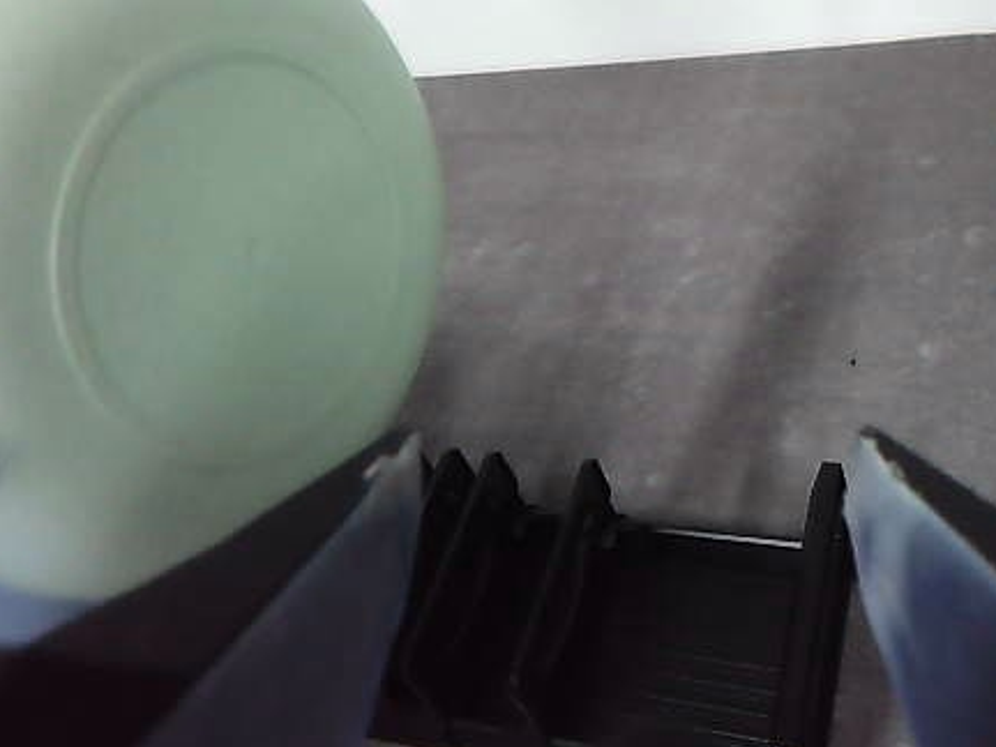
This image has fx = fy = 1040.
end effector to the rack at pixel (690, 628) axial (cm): 26.2
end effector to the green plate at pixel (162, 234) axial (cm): 12.3
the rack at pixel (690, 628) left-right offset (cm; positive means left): -2.4
